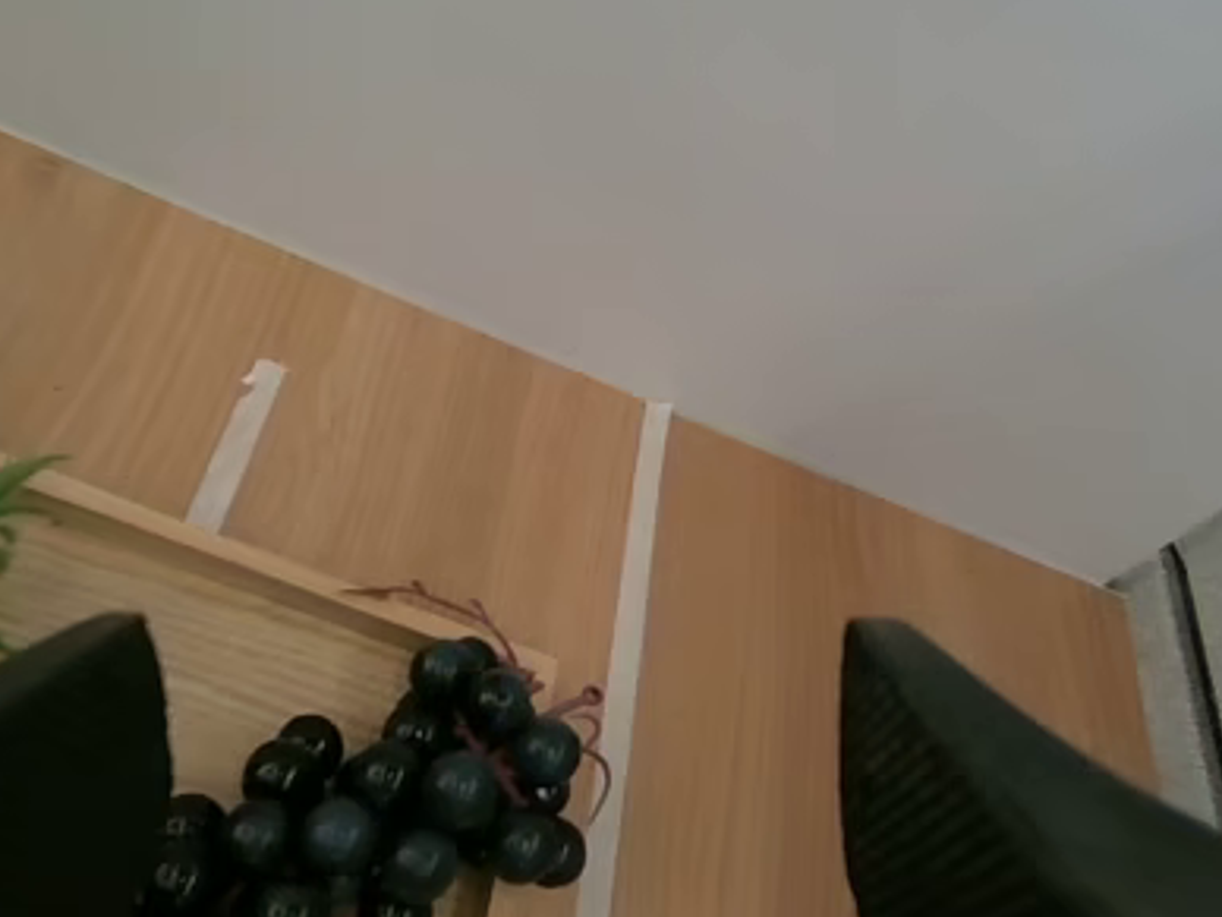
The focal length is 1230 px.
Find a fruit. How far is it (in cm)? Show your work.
Pixel: (420, 865)
Edges: (390, 896), (448, 838)
Span in pixels = sqrt((448 - 390)^2 + (896 - 838)^2) = 82 px
Real span ≈ 2.2 cm
Depth = focal length * real span / span in pixels = 1230 * 2.2 / 82 = 33.0 cm
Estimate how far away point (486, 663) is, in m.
0.397
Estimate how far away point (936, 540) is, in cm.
59.2
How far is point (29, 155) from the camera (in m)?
0.487
